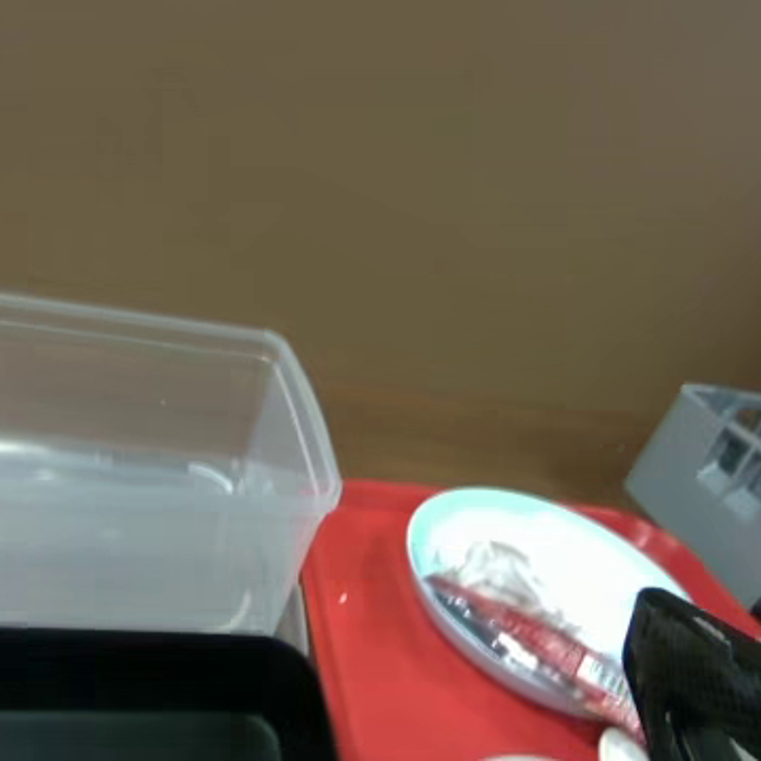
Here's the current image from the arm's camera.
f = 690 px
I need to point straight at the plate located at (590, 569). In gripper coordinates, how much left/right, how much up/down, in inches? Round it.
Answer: 8 in right, then 10 in down
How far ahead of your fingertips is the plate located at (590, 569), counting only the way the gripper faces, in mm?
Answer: About 289 mm
